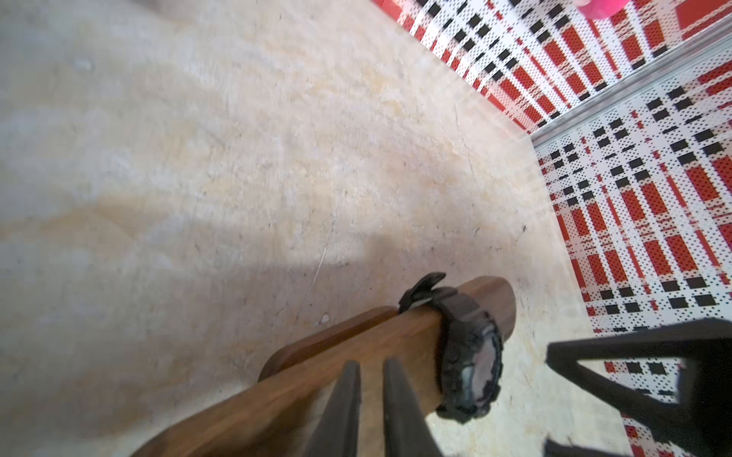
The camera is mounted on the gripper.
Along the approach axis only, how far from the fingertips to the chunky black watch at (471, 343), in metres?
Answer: Approx. 0.033 metres.
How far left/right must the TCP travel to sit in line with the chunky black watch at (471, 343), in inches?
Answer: It comes to 2.1 inches right.
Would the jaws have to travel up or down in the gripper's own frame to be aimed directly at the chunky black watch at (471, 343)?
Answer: Move the gripper down.
